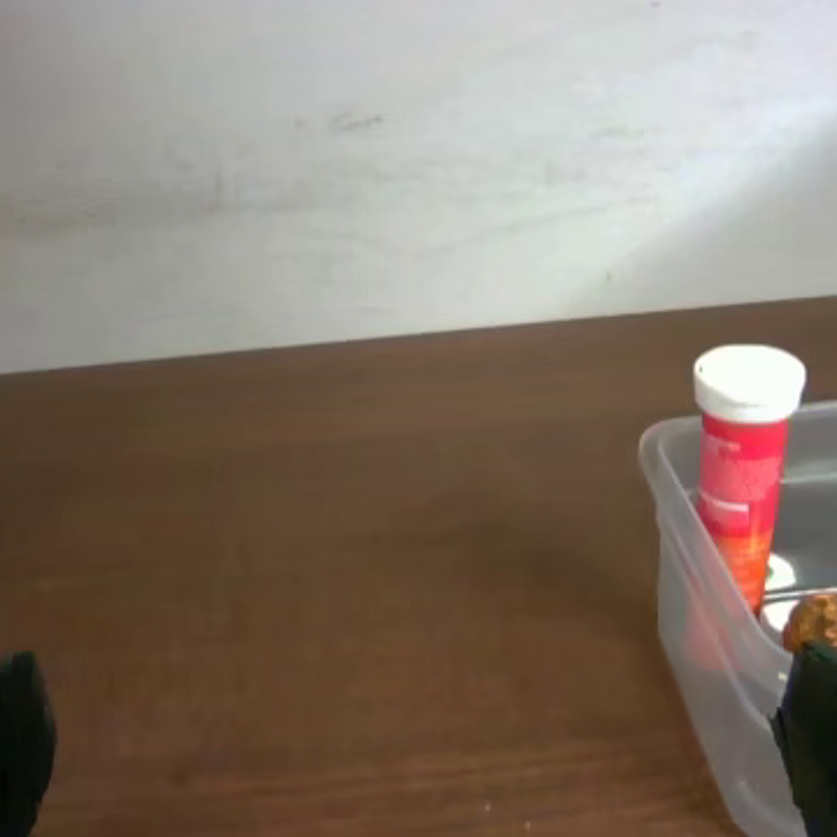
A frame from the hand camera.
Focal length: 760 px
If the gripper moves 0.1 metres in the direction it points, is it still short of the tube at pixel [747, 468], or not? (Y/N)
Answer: Y
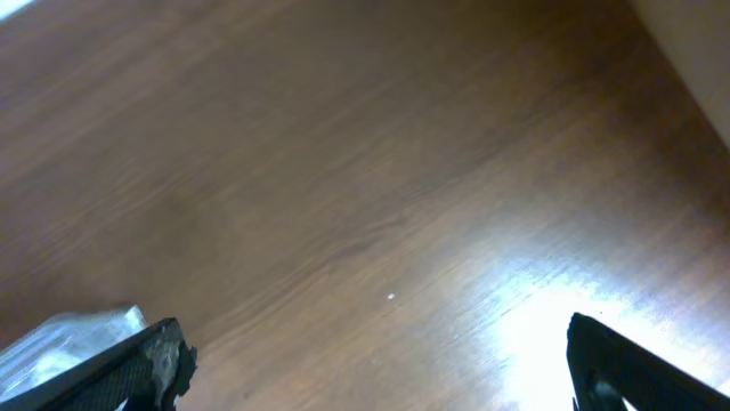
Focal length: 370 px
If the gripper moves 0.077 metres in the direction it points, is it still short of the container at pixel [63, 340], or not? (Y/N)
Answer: Y
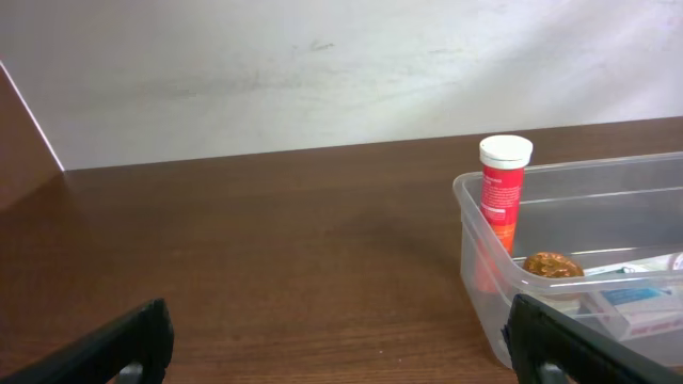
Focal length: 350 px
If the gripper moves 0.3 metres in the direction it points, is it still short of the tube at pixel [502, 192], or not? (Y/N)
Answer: N
